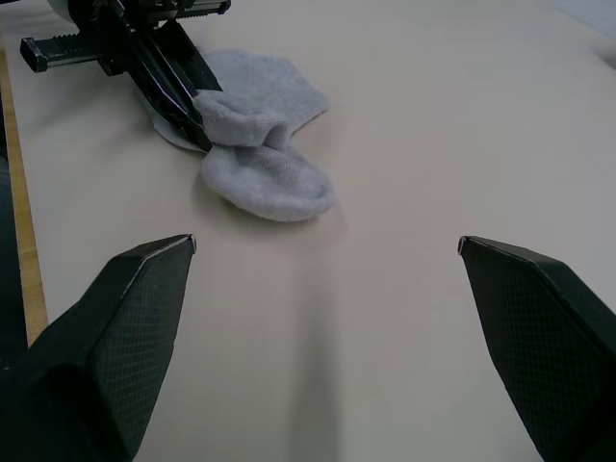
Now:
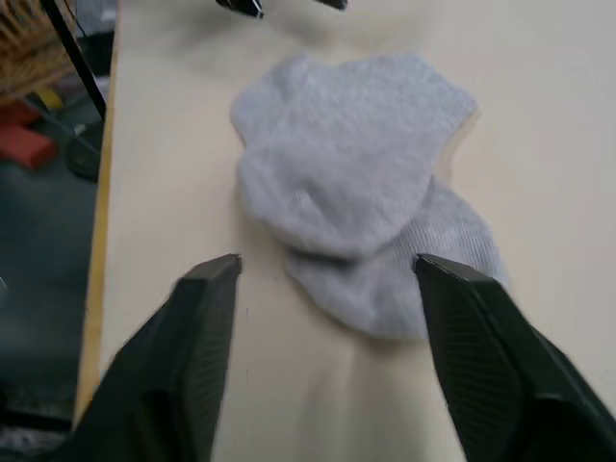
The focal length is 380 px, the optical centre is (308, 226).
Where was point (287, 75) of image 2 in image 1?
hidden
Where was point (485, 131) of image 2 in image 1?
[334, 122]
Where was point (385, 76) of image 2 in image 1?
[260, 74]
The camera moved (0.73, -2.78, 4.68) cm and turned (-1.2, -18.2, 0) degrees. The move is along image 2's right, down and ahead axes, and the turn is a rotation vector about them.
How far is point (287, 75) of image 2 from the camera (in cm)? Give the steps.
In image 1: hidden, so can't triangulate
Estimated depth ≈ 23.3 cm
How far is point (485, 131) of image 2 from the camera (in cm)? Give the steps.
In image 1: (334, 122)
Lens distortion: small
Without the rotation = (334, 122) rotated by (1.2, 18.2, 0) degrees = (463, 105)
Shift in y = 105 - 131 = -26 px
Pixels from centre = 105 - 226 = -121 px
Depth = (focal length × move down - pixels from centre × move ahead) / shift = (380 × (-2.78) - (-121) × 4.68) / (-26) = (-1056.4 - (-566.28)) / (-26) = -490.12 / (-26) = 18.9 cm
